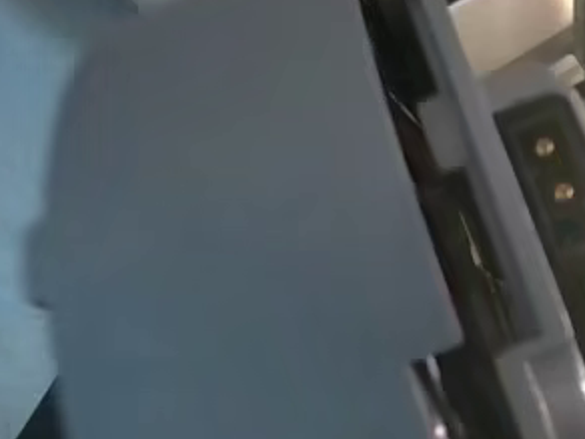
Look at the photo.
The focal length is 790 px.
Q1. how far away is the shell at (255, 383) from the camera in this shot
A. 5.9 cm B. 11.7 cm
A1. A

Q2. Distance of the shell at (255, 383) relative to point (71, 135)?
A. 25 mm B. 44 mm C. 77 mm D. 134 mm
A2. A

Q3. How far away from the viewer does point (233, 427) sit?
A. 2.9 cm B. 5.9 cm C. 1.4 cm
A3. B

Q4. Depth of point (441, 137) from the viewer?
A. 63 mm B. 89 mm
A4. A

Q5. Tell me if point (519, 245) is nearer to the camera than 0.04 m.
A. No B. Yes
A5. A

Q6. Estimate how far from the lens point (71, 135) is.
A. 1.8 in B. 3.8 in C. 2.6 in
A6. C

